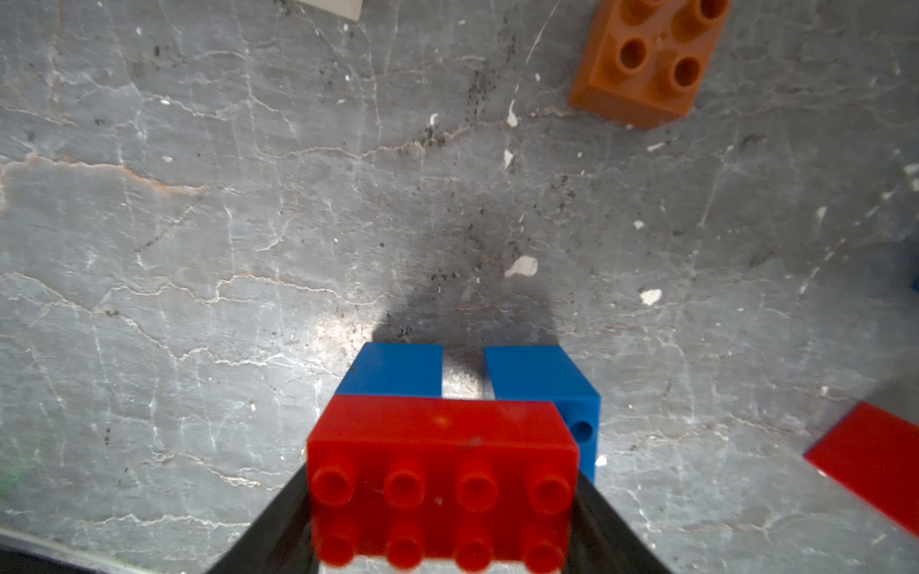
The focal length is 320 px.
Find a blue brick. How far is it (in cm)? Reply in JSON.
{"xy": [531, 373], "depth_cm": 11.4}
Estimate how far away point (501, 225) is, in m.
0.12
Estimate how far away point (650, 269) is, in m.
0.12
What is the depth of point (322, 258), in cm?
12.9
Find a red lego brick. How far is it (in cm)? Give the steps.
Pixel: (438, 477)
Opposite edges: (310, 479), (574, 489)
Size in pixels = sqrt((574 - 310)^2 + (489 - 479)^2) = 264 px
Physical size ≈ 6.0 cm
Depth = focal length * physical size / size in pixels = 320 * 6.0 / 264 = 7.3 cm
